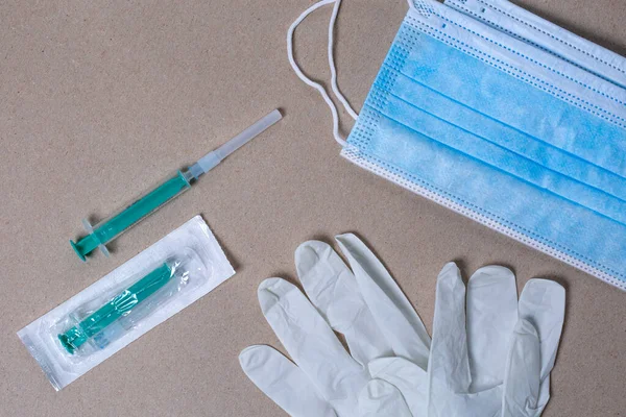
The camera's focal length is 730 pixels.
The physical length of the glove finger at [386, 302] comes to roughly 8.6 cm.
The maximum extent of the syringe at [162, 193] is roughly 13.5 cm.
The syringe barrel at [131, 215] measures 1.0 cm across.
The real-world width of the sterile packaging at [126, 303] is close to 3.8 cm.
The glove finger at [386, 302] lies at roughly 40.3 cm from the camera.
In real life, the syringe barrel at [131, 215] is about 7.3 cm long.
